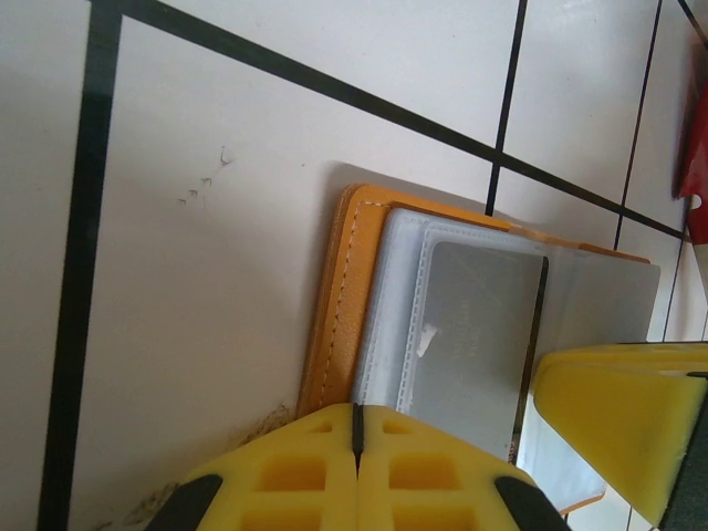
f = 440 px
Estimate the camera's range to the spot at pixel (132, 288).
I'd estimate 6.8 cm.
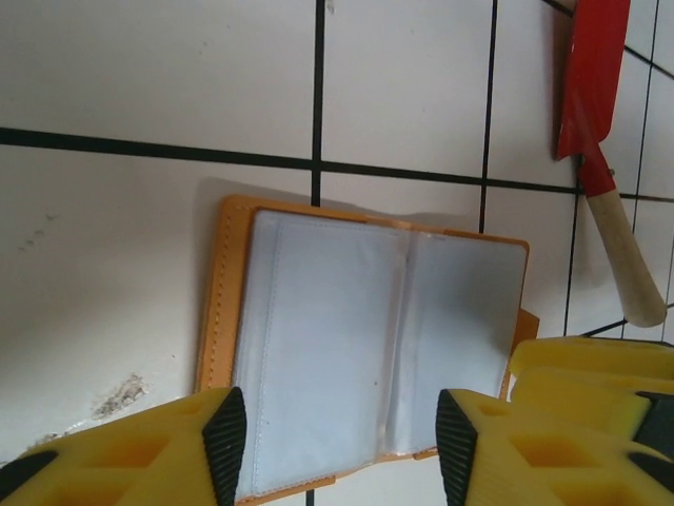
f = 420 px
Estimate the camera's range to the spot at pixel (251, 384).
I'd estimate 13.3 cm.
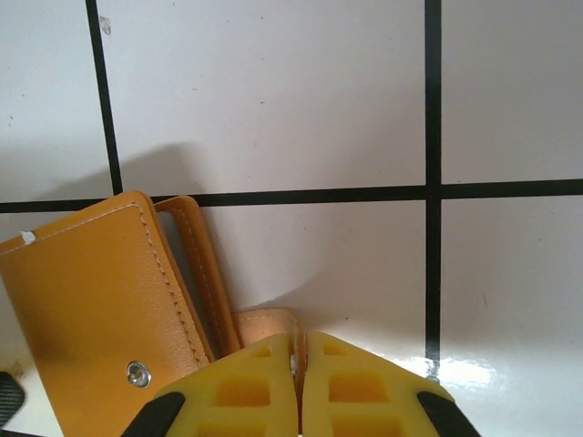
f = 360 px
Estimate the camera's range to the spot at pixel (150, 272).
I'd estimate 10.0 cm.
